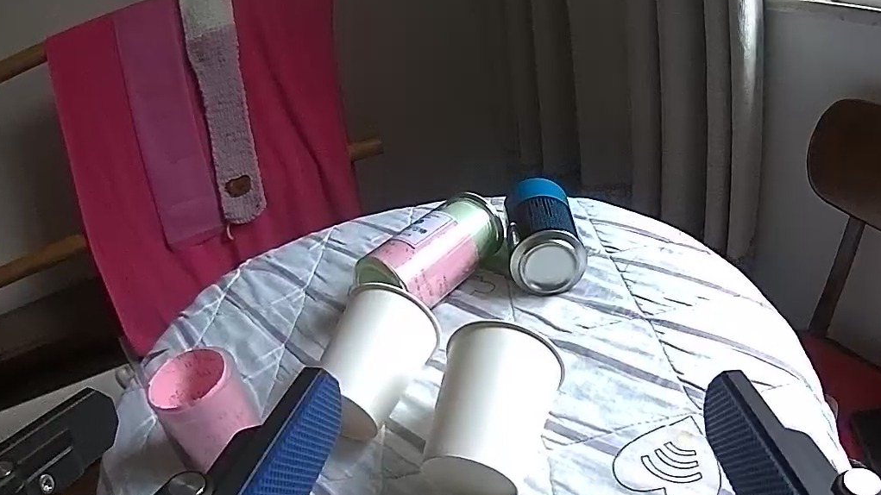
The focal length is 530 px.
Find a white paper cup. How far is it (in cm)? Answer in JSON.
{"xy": [503, 375], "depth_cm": 27.6}
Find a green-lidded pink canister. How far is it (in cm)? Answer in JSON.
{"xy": [441, 247], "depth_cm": 43.8}
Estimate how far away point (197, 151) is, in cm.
102.4
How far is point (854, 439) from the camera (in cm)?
55.7
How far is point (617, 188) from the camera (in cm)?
123.6
